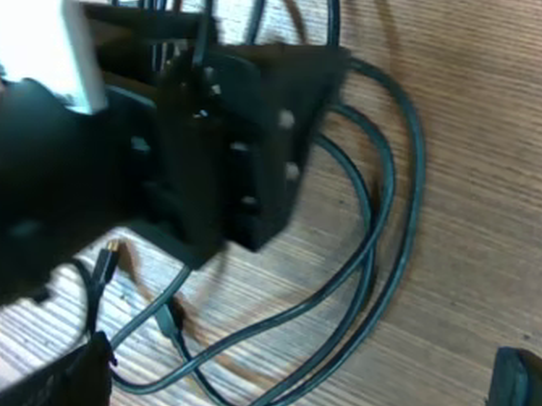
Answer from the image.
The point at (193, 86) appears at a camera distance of 6.3 inches.
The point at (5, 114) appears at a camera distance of 5.8 inches.
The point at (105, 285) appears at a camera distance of 13.7 inches.
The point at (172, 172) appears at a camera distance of 5.8 inches.
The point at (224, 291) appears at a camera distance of 12.2 inches.
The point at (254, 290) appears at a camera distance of 11.8 inches.
